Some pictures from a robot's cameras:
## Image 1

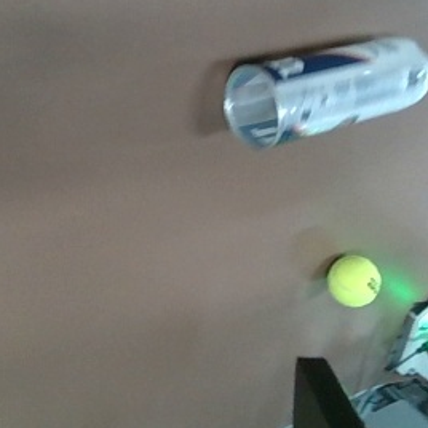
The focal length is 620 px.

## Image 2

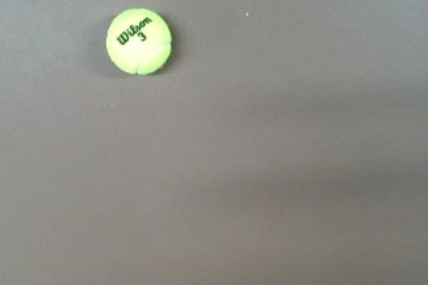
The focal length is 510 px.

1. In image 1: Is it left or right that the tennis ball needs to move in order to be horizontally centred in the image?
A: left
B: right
A
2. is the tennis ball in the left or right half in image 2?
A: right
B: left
B
